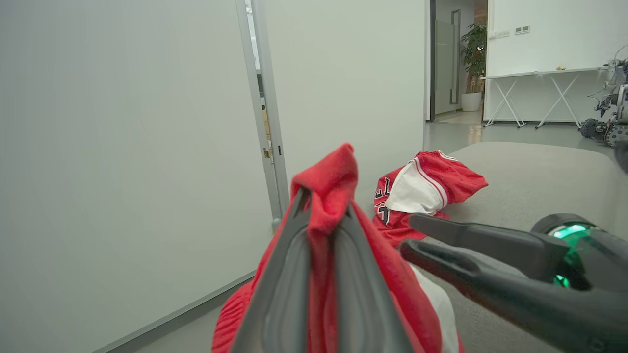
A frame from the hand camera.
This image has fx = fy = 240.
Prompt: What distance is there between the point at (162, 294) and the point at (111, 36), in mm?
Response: approximately 689 millimeters

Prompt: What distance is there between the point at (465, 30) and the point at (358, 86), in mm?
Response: approximately 4868 millimeters

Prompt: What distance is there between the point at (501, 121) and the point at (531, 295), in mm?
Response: approximately 4408 millimeters

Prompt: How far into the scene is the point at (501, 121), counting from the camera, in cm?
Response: approximately 347.4 centimeters

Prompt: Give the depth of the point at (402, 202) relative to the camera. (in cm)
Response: approximately 50.7 centimeters

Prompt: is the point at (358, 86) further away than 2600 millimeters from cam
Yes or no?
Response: no

